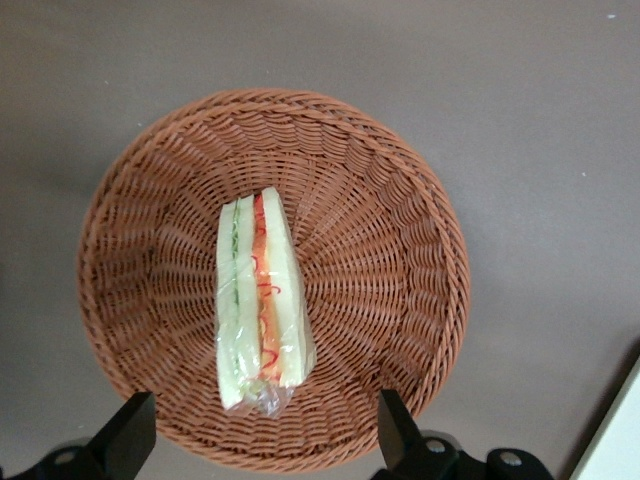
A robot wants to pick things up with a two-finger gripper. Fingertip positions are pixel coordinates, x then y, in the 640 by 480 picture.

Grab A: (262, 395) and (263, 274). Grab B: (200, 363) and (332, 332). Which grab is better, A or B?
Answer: B

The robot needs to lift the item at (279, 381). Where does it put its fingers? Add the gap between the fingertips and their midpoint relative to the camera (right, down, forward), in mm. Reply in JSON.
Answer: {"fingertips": [[205, 358], [322, 314]], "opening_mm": 80, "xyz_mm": [-37, 57, 241]}

